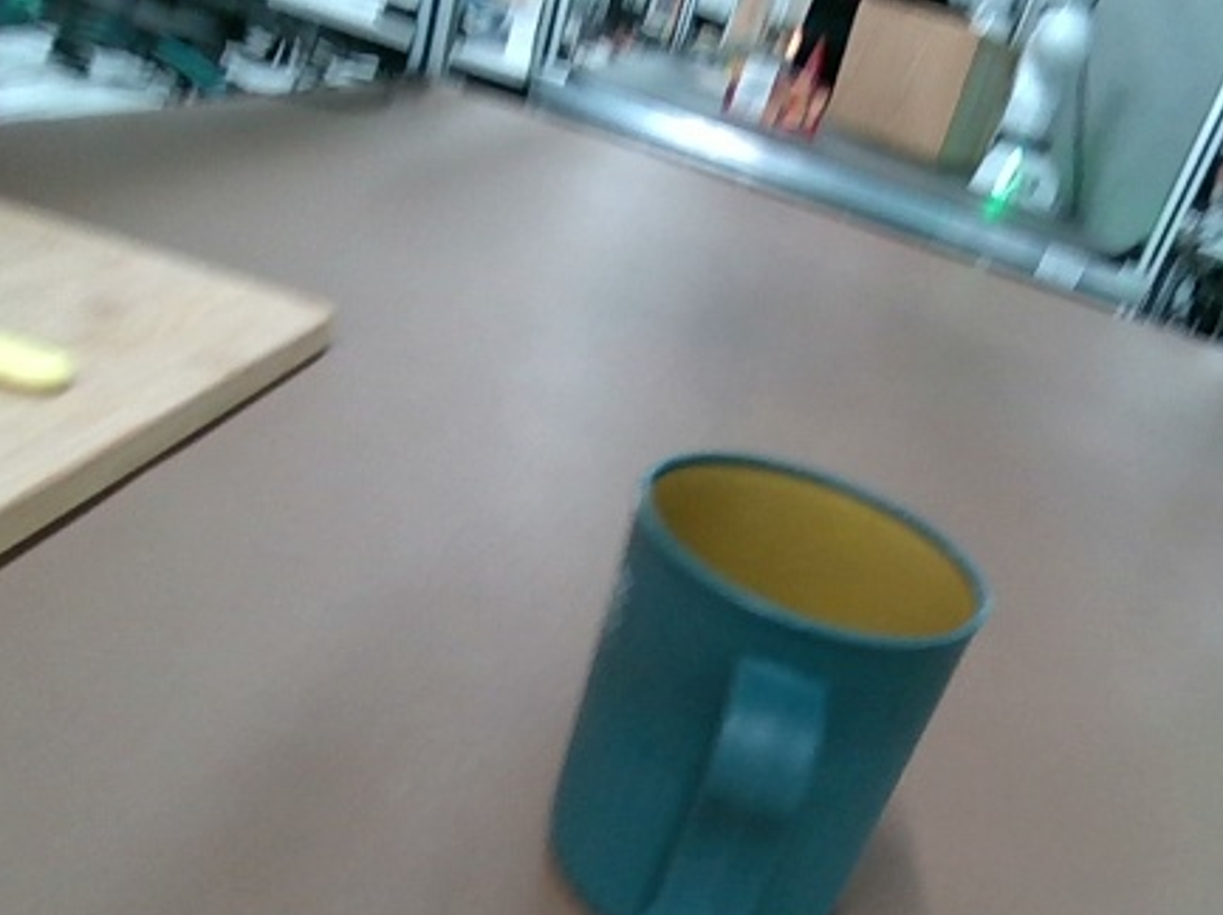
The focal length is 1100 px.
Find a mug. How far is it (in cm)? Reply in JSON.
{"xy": [786, 631], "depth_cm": 20.3}
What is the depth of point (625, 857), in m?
0.240
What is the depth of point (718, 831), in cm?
20.4
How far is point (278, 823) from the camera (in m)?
0.250
